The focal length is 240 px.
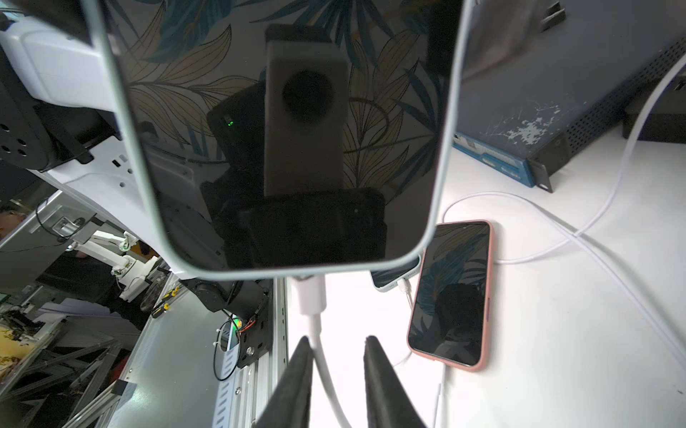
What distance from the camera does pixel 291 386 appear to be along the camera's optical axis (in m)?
0.07

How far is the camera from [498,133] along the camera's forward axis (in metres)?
0.30

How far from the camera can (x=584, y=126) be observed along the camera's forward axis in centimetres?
25.4

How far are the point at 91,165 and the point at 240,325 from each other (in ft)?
1.09

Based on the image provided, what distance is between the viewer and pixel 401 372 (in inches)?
9.88

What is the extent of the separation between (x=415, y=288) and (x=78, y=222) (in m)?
0.99

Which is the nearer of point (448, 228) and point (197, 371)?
point (448, 228)

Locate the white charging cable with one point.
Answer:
(316, 344)

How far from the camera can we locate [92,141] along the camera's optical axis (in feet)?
0.84

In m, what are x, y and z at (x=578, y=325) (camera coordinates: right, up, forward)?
(0.192, -0.086, 0.191)

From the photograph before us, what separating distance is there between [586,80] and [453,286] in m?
0.26

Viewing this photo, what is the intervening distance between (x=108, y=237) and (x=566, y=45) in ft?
5.06

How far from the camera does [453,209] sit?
1.099ft

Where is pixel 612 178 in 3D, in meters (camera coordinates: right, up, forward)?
(0.273, 0.029, 0.238)

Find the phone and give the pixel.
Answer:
(282, 129)

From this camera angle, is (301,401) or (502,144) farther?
(502,144)

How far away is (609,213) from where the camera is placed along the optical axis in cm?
22.3

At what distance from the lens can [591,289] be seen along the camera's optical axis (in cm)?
19.9

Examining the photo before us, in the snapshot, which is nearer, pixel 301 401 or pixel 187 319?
pixel 301 401
